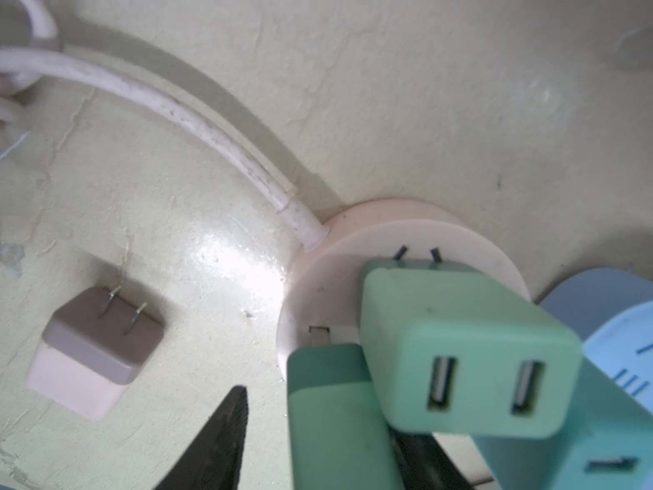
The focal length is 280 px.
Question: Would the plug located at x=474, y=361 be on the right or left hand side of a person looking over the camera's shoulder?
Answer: right

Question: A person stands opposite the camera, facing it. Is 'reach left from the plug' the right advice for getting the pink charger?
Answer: no

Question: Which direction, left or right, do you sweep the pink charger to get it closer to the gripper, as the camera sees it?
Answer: right

